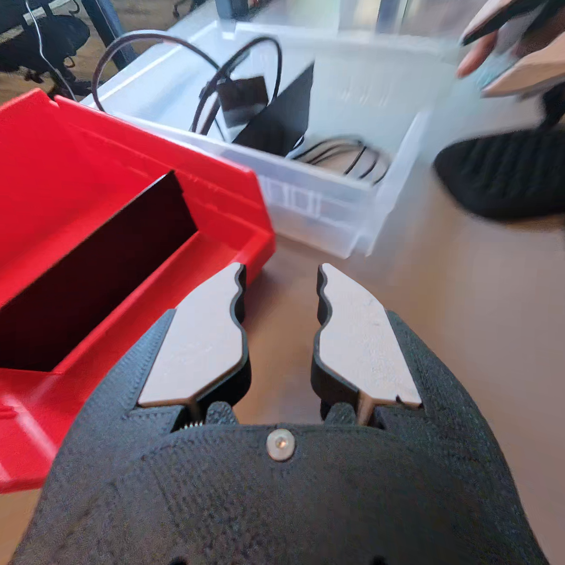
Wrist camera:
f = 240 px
[request] the spot at pixel [425, 107] further from lens than the spot at pixel [420, 288]
Reply YES or NO.
[reply] YES
[request] Say the depth of the spot at pixel [441, 171].
[reply] 28 centimeters
[request] How far back from the lens is the spot at pixel [243, 251]?
[reply] 20 centimeters
[request] camera-to-spot at pixel [269, 12] minus camera-to-spot at pixel [273, 339]?
[reply] 38 centimeters
[request] Measure how far the spot at pixel [273, 339] and the spot at pixel [420, 288] are from each other.
[reply] 15 centimeters
[request] Kindly provide the distance between the spot at pixel [225, 134] and the spot at pixel [243, 251].
[reply] 22 centimeters
